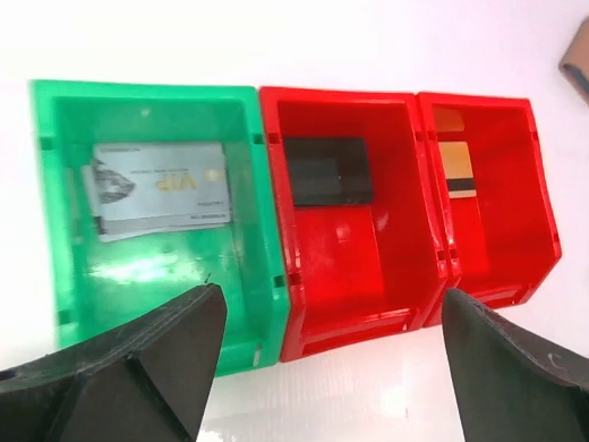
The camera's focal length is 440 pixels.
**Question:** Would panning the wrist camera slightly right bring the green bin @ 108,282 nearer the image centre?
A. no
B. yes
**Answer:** A

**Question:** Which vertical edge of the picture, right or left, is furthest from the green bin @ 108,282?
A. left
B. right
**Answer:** B

